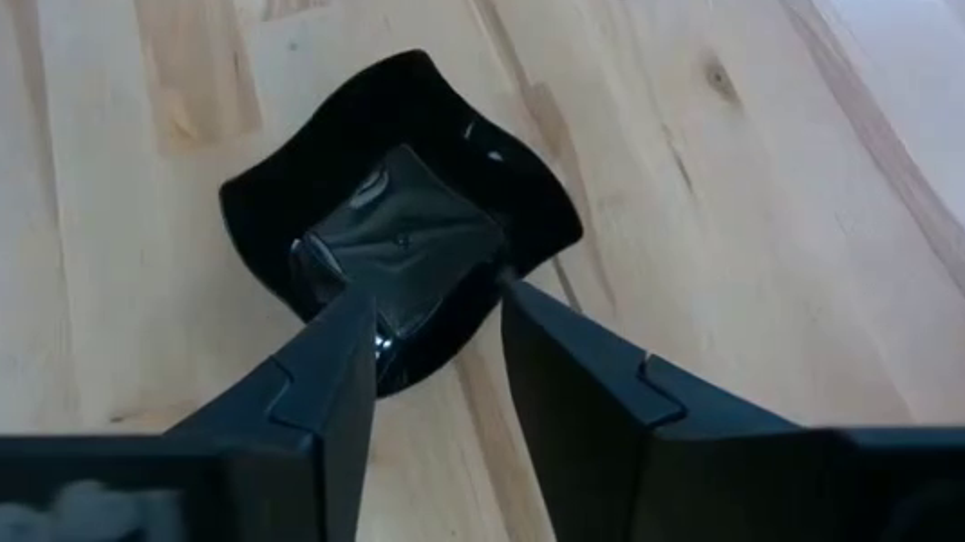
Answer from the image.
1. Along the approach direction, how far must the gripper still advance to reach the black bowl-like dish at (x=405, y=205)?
0.081 m
